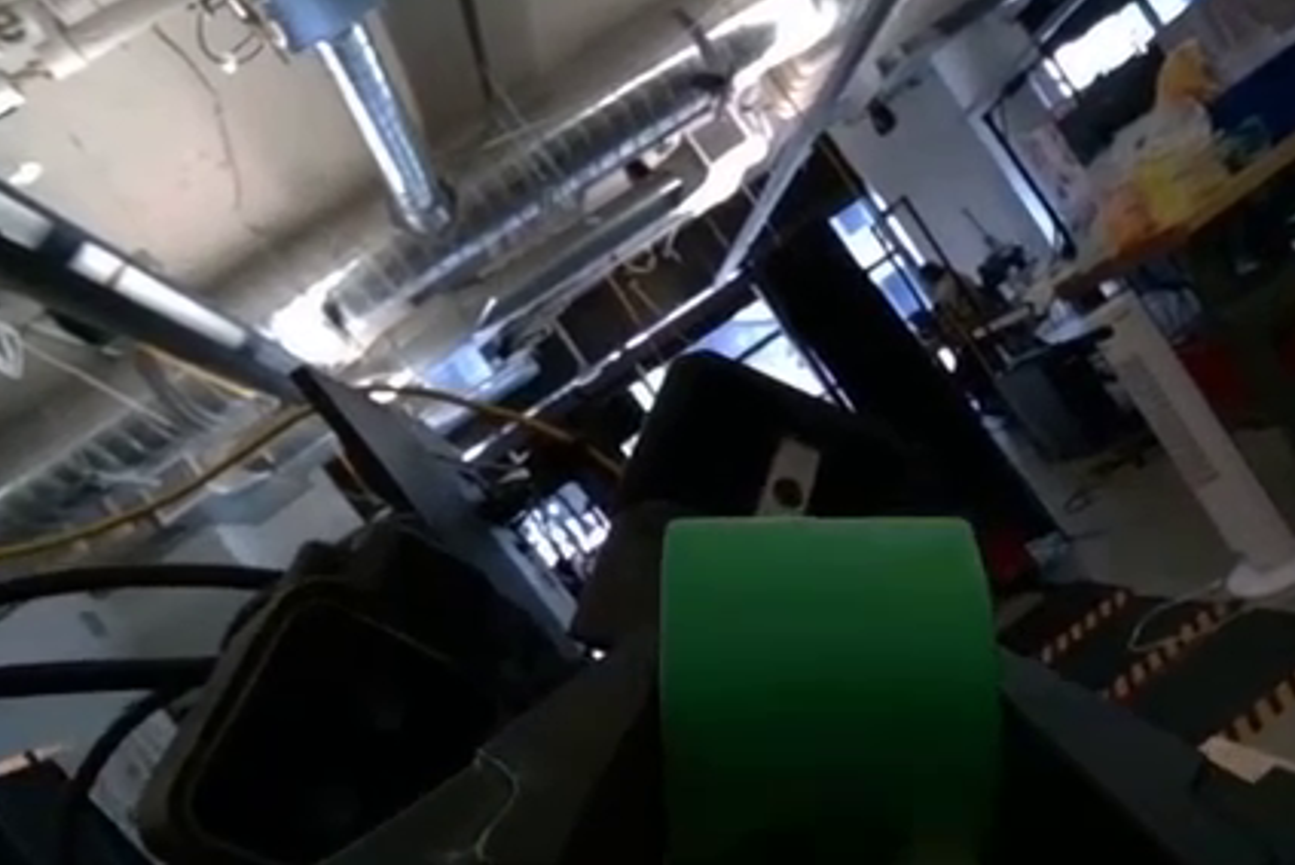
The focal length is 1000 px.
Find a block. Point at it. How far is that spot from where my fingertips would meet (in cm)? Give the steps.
Where the fingertips would meet: at (823, 675), depth: about 10.9 cm
Block: at (829, 698), depth: about 8.9 cm
Forward = object depth - fingertip depth = 8.9 - 10.9 = -2.0 cm
Right of the fingertips: about -0.1 cm
Down from the fingertips: about -0.1 cm
Straight-line distance = sqrt(forward^2 + right^2 + down^2) = sqrt((-2.0)^2 + (-0.1)^2 + (-0.1)^2) = 2.0 cm
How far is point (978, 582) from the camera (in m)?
0.096
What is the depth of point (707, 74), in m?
4.828
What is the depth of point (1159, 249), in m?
2.751
